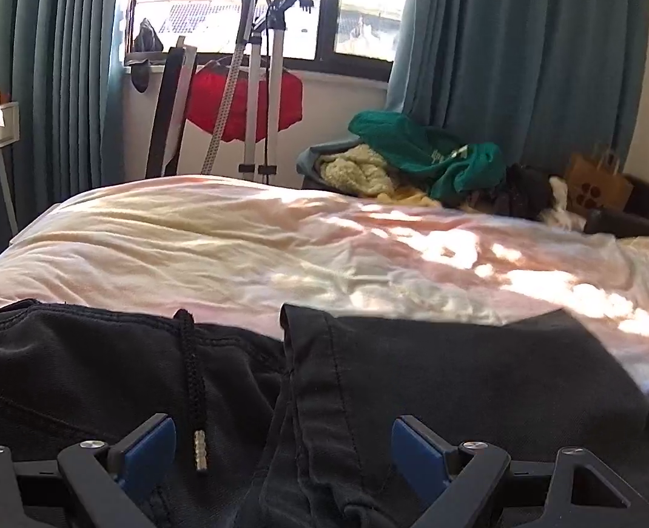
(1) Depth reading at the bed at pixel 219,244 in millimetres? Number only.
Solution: 515
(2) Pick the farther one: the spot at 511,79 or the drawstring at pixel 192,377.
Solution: spot at 511,79
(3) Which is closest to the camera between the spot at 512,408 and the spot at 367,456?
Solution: spot at 367,456
